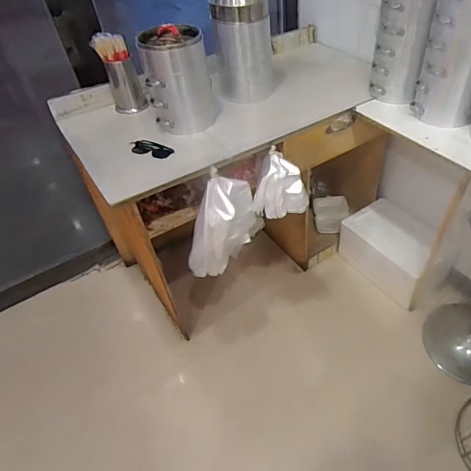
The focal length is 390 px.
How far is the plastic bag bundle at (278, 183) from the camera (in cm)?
124.4
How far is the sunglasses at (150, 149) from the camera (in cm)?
119.1
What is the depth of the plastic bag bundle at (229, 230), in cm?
122.3
